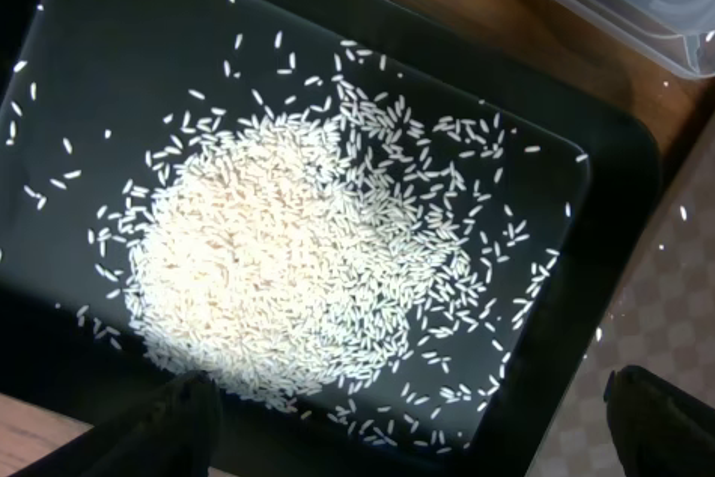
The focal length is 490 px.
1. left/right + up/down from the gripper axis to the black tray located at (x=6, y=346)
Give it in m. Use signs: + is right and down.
(-0.165, 0.061)
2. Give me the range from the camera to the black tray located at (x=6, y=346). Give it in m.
0.198
